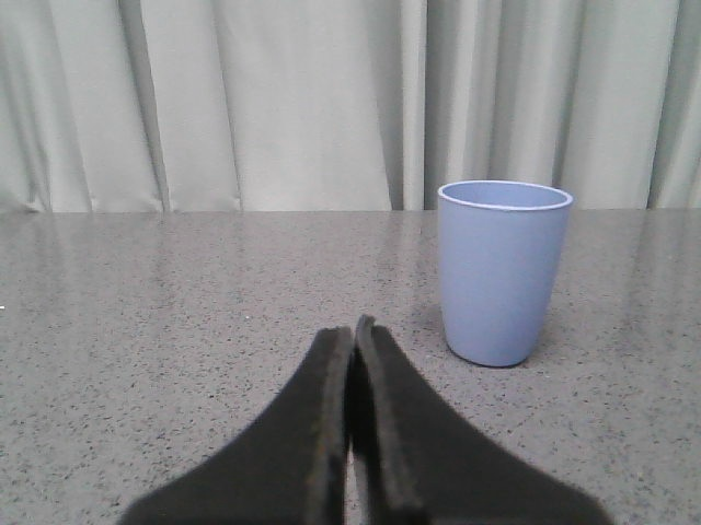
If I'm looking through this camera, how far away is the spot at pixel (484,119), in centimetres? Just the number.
70.7
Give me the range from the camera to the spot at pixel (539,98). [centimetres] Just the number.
68.2
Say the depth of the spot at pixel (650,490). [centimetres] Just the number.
23.8
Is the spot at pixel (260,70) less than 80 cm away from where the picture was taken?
yep
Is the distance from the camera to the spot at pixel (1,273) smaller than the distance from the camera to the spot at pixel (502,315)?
nope
